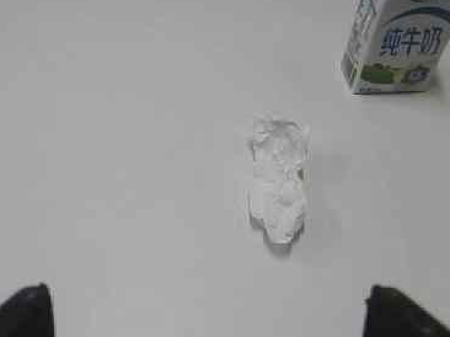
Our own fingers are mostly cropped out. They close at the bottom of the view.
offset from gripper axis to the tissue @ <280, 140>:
5.6 cm right, then 6.0 cm down
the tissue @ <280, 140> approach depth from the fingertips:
29.9 cm
